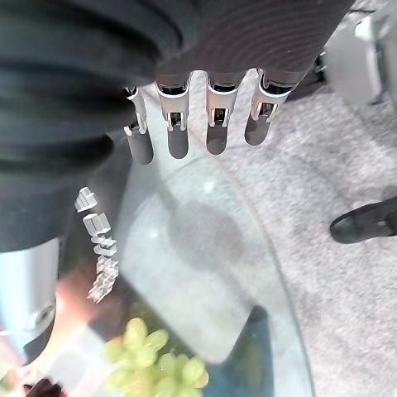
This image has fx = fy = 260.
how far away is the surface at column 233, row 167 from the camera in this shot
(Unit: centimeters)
61.9 cm.
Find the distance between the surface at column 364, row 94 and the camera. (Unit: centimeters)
23.5 cm.
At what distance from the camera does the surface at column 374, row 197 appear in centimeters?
56.2 cm.
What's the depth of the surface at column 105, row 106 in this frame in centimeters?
5.3 cm.
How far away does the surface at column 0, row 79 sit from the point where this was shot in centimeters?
3.8 cm.
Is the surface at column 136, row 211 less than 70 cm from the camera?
Yes.
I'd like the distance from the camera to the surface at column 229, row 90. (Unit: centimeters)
13.5 cm.
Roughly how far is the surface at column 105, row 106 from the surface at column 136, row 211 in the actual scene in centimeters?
27.8 cm.
